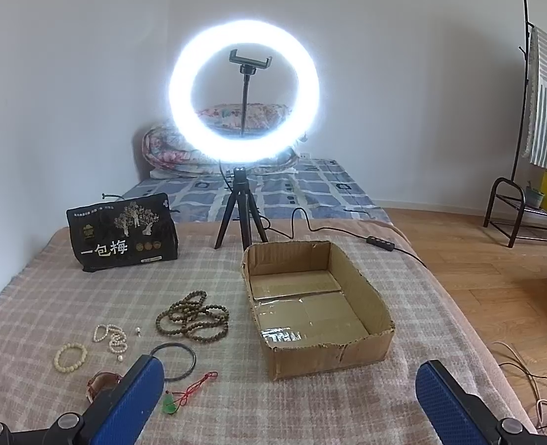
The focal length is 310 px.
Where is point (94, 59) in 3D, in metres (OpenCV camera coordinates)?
(-0.647, -0.622, 0.859)

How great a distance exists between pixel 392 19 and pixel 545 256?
1.788 meters

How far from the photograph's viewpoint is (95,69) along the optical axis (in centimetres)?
87.9

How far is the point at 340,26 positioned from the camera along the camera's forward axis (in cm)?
154.8

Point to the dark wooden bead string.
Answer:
(193, 314)

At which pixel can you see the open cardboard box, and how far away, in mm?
(375,301), 408 mm

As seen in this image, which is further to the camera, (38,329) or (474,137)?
(474,137)

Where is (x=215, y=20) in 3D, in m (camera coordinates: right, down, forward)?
(-0.354, -1.231, 1.522)

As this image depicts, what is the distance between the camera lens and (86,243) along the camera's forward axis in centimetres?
56.5

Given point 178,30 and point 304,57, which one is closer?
point 304,57

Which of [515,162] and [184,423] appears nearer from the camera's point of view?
[184,423]

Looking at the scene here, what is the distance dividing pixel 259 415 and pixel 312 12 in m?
1.951

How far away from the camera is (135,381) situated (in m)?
0.081

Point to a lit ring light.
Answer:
(243, 91)

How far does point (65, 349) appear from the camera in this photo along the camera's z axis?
1.200ft

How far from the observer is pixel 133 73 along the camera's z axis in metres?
1.193

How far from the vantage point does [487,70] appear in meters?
1.558

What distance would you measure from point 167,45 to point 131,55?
1.762 ft

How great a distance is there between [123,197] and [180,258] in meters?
0.725

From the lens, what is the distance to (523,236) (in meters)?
1.604
